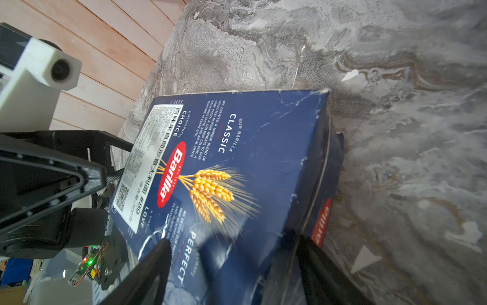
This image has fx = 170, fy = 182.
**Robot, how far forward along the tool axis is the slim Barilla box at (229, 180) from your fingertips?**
About 0.023 metres.

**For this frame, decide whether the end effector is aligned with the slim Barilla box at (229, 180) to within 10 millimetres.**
Nope.

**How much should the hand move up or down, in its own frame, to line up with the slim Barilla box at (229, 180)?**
Up 0.026 metres.

